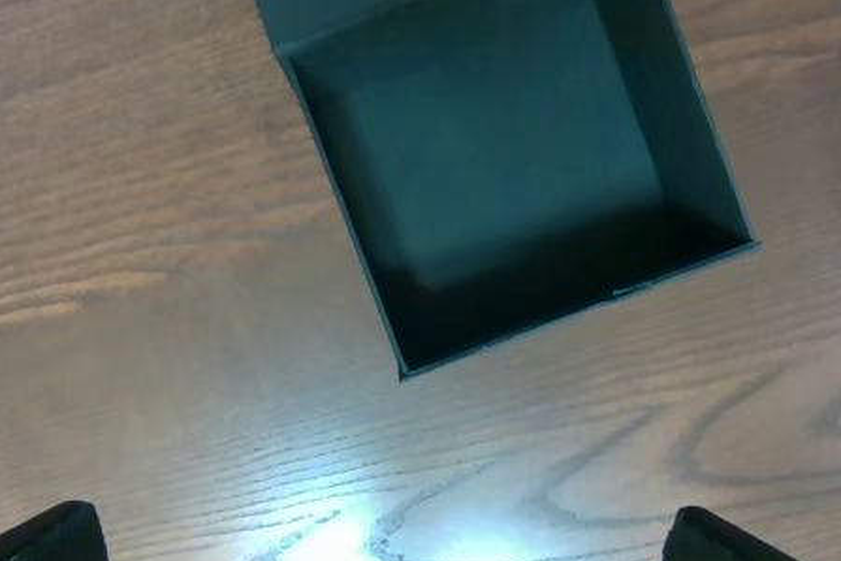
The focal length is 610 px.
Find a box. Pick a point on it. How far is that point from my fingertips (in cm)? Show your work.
Where the fingertips would meet: pixel (372, 536), depth ≈ 9.5 cm
Box: pixel (501, 100), depth ≈ 38.9 cm
Forward = object depth − fingertip depth = 38.9 − 9.5 = 29.4 cm
Right of the fingertips ≈ 7.9 cm
Down from the fingertips ≈ -17.4 cm
Total distance = √(forward² + right² + down²) = √(29.4² + 7.9² + (-17.4)²) = 35.1 cm
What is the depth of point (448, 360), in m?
0.310
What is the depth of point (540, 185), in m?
0.391
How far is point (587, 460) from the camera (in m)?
0.400
